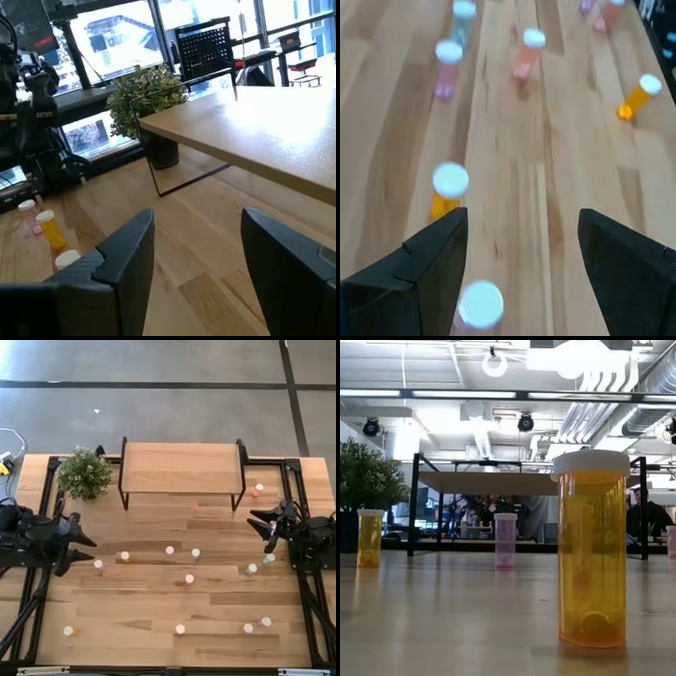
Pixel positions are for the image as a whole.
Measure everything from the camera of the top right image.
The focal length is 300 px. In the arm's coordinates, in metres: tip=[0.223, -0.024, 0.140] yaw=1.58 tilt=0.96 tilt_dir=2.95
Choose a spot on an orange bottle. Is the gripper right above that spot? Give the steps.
Orange bottle: at (448, 188)
Spot straight below the gripper: (473, 289)
Error right in the image ≈ -0.023 m
Error up in the image ≈ 0.068 m
Image right, in the arm's axes = (cos(yaw), sin(yaw)) = (cos(1.58), sin(1.58)) = (-0.009, 1.000)
Image up, in the arm's axes = (-sin(yaw), cos(yaw)) = (-1.000, -0.009)
Move = error right × image right + error up × image up = -0.023 × (-0.009, 1.000) + 0.068 × (-1.000, -0.009) = (-0.068, -0.024) m
New position = tip + move = (0.223, -0.024) + (-0.068, -0.024) = (0.155, -0.048) m
Length of the move = √((-0.068)² + (-0.024)²) = 0.072 m
Lined up (within 0.02 m)? 0.072 ≥ 0.02, so no
